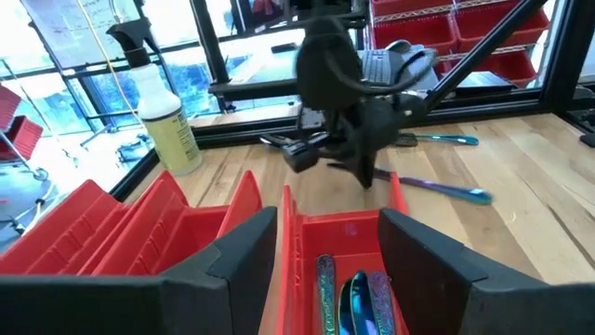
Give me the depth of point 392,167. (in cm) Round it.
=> 45 centimetres
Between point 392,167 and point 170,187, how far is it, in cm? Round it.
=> 31 centimetres
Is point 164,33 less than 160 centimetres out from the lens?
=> no
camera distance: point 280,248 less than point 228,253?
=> no
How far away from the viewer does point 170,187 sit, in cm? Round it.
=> 34 centimetres
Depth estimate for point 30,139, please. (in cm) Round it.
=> 297 centimetres
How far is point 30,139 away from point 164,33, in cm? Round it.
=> 171 centimetres
